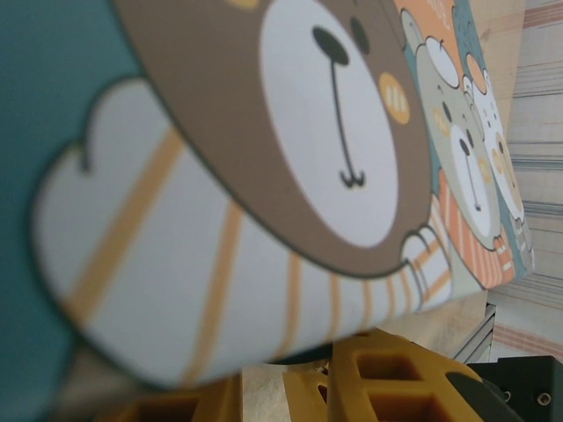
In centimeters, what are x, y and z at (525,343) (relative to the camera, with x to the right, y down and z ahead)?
(42.0, 22.5, 57.9)

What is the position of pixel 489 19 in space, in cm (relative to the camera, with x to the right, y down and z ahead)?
(23.7, -21.4, 38.3)

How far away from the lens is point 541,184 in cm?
54.6

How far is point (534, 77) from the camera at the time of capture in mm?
543

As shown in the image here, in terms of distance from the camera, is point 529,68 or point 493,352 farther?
point 493,352

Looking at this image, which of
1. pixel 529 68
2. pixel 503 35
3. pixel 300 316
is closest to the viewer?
pixel 300 316

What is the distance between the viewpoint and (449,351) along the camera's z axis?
1.424 feet

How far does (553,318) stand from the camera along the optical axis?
55.0cm

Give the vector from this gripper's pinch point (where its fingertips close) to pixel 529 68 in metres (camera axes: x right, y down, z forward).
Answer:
(0.399, -0.263, 0.453)

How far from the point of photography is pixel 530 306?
0.57 m

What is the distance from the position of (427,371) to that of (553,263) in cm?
63.2

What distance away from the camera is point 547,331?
1.826 ft

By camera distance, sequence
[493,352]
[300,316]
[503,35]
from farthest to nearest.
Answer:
[493,352] > [503,35] > [300,316]

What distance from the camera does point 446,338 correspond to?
0.42 meters

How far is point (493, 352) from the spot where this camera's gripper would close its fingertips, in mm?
684

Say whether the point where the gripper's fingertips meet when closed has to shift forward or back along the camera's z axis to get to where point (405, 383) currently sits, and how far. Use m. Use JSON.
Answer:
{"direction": "back", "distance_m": 0.032}

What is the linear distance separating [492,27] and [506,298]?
0.44 metres

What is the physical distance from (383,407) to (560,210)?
2.086 feet

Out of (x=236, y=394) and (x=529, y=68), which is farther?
(x=529, y=68)

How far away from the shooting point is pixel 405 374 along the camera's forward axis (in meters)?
0.07

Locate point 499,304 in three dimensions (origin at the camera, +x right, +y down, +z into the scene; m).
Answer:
(0.388, 0.165, 0.601)

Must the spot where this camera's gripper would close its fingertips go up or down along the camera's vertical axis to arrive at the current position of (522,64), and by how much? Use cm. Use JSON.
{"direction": "up", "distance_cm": 27.1}

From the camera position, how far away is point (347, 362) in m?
0.07

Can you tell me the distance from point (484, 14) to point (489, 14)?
2.2 cm

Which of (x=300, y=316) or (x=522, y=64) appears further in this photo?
(x=522, y=64)

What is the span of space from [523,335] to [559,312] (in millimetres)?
68

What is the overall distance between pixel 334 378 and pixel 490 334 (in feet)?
2.21
